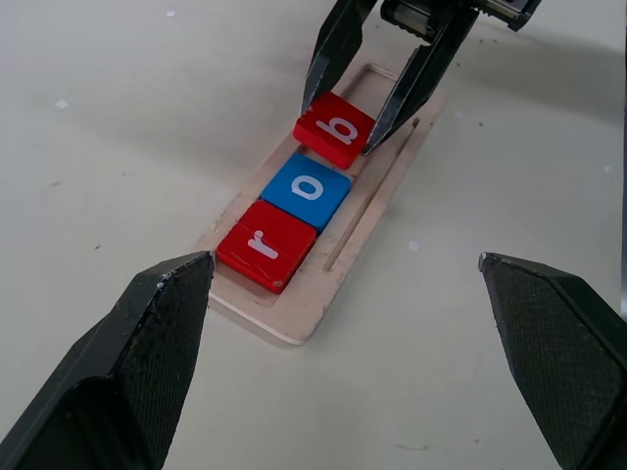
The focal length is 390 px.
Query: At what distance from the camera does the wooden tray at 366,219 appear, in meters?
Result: About 0.177 m.
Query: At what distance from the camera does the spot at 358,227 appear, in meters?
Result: About 0.174 m.
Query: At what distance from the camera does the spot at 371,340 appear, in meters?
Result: About 0.154 m.
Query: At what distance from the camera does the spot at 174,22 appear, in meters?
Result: About 0.237 m.
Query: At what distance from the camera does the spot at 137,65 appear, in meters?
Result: About 0.216 m.
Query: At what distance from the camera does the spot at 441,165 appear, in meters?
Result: About 0.201 m.
